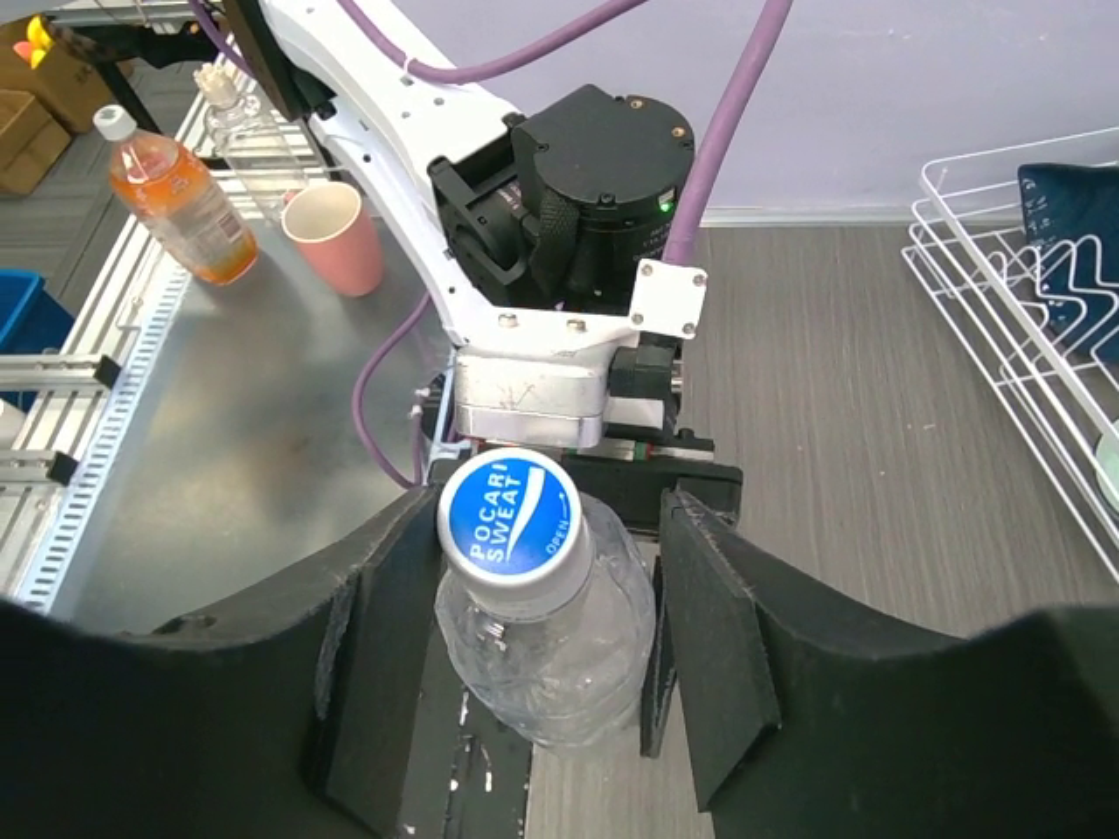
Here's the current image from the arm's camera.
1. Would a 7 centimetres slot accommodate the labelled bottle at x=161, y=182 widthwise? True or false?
false
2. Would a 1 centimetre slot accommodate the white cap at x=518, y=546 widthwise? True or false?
false
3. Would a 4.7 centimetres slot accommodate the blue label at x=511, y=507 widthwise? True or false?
true
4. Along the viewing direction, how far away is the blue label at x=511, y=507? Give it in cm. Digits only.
13.5
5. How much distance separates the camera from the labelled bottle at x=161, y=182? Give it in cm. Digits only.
67.5
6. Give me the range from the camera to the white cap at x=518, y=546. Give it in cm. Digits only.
13.2
